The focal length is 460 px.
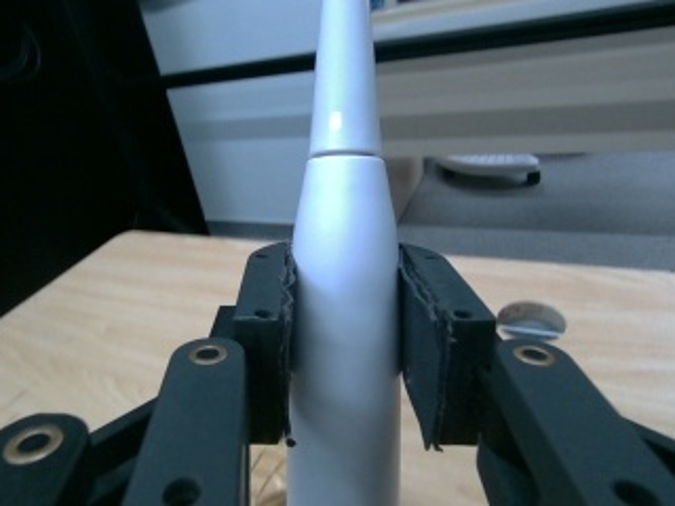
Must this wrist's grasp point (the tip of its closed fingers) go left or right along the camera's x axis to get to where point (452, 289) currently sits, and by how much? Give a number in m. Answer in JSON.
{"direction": "right", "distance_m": 0.021}

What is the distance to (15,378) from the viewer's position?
16.17 inches

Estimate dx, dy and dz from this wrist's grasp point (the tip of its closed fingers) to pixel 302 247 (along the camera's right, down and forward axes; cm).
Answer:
(-0.8, -0.8, -1.3)

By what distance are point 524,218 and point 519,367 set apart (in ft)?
5.408

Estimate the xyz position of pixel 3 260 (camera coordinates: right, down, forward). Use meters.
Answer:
(-0.966, 0.021, 1.248)

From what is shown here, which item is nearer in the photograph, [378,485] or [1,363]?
[378,485]

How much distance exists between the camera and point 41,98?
130.5cm

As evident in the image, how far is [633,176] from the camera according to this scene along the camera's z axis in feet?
5.651

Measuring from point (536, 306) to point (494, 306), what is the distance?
0.033m

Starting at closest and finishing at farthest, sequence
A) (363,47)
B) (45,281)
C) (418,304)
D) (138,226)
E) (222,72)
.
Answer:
(418,304), (363,47), (222,72), (45,281), (138,226)

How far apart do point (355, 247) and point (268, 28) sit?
1.492 meters

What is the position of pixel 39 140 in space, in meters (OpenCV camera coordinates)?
(-0.901, -0.341, 1.312)

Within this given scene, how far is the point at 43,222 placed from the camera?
1349mm

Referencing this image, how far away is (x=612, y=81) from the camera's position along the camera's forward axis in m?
1.136

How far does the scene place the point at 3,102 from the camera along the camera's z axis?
3.972ft

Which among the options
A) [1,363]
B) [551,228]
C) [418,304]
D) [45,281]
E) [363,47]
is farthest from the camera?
[551,228]

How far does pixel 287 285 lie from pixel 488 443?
0.044 m

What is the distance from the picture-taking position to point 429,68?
126.4cm

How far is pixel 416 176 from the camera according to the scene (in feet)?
6.273

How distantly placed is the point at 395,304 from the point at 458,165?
1.815 metres

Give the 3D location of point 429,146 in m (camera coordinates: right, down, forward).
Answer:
(0.273, -0.321, 1.402)

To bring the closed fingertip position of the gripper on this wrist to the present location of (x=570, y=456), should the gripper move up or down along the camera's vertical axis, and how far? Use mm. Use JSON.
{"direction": "down", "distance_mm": 16}

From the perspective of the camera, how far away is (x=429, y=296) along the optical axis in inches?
3.35

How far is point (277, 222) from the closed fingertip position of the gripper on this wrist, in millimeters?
1655

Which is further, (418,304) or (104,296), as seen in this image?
(104,296)

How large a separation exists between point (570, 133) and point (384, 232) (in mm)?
1320
